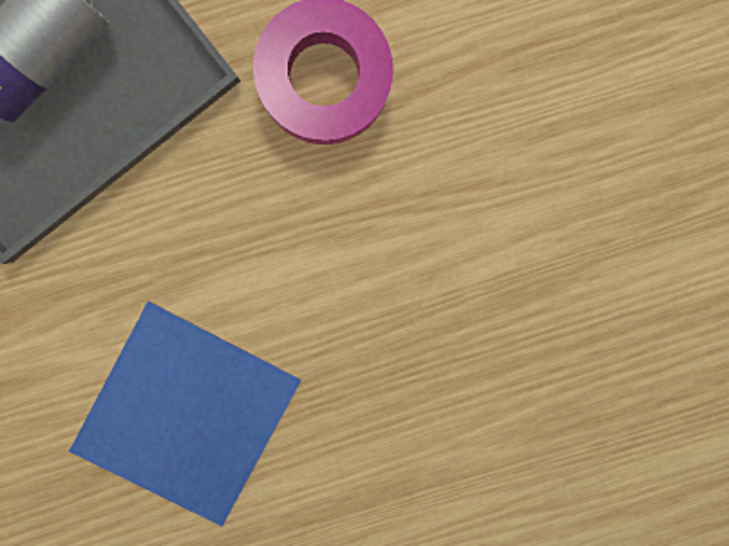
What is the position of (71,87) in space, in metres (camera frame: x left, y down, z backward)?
(0.134, -0.084, -0.298)

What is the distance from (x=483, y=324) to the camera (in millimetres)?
319

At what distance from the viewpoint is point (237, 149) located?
0.307m

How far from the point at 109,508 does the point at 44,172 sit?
0.164 meters

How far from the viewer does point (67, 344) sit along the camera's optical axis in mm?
310

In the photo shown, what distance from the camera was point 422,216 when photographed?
0.314 metres

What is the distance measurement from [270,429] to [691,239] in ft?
0.744

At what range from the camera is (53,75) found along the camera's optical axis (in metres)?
0.280

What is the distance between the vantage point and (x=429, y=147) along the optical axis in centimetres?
31.1

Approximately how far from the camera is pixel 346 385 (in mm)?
318

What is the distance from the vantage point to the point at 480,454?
32.4 centimetres

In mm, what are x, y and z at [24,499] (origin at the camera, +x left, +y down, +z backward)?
(164, 110, -315)
